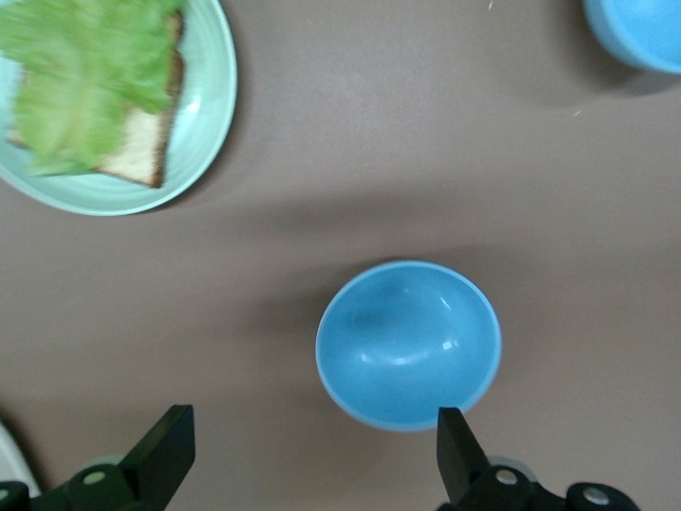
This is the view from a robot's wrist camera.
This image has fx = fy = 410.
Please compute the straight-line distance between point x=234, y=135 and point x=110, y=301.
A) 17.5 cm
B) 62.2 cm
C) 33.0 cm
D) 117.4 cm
A

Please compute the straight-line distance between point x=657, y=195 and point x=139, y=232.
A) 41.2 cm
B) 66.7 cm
A

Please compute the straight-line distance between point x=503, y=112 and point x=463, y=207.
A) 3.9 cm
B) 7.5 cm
B

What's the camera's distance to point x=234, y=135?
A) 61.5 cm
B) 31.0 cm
B

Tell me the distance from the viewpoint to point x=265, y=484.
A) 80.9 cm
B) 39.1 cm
B

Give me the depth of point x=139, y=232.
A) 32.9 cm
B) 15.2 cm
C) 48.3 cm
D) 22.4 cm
A

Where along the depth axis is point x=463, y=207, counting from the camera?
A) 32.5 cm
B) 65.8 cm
A

